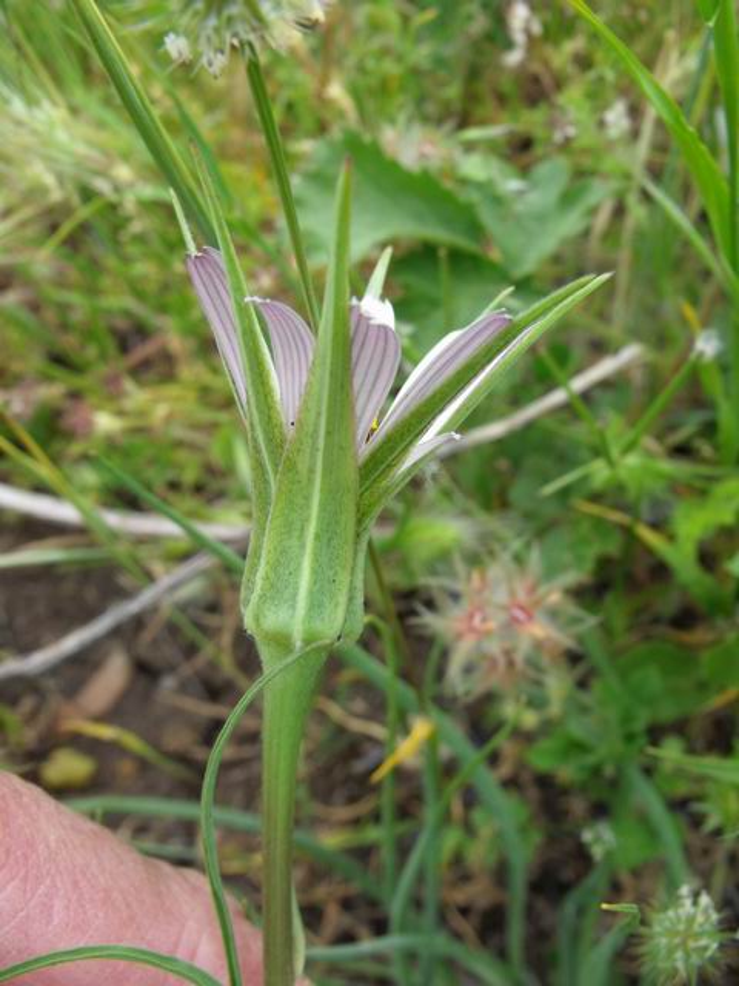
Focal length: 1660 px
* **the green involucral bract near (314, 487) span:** 41 mm
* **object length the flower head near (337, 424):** 42 mm
